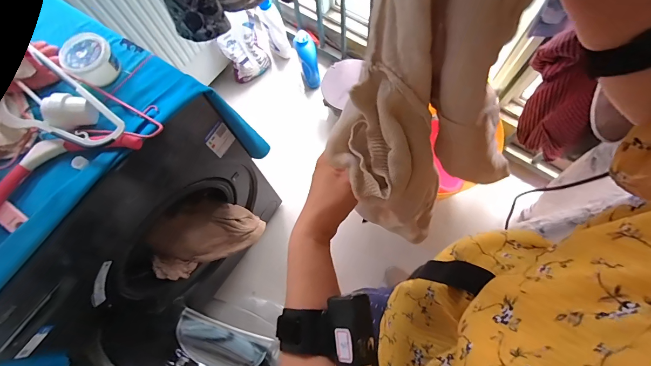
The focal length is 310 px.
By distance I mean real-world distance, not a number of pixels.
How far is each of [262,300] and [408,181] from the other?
1071 millimetres

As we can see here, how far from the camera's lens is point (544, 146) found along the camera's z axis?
3.558 ft

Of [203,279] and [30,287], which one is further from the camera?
[203,279]

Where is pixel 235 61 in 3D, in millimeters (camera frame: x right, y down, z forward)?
(-432, -583, 1499)

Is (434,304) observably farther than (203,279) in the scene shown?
No

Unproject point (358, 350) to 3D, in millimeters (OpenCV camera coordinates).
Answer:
(26, 130, 242)

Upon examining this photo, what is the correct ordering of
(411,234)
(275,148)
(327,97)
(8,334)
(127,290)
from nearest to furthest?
1. (411,234)
2. (8,334)
3. (127,290)
4. (327,97)
5. (275,148)

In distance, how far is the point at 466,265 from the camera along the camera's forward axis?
1.155ft

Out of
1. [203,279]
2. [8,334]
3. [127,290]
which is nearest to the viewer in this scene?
[8,334]

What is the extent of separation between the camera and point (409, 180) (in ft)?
0.93

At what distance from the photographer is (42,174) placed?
1.732ft

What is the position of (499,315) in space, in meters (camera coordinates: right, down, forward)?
(0.128, 0.097, 0.229)

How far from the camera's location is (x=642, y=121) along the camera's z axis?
10.38 inches

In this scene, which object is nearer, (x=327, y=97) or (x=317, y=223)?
(x=317, y=223)

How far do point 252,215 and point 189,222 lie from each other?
0.20 meters

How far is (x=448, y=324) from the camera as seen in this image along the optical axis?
12.92 inches

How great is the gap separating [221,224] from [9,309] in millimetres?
551

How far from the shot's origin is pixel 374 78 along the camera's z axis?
0.841 feet

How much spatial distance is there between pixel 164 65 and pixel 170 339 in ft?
2.11

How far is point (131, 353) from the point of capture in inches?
25.38

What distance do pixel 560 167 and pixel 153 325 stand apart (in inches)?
57.98

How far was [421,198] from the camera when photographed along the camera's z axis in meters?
0.33

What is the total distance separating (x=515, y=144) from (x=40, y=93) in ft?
4.92
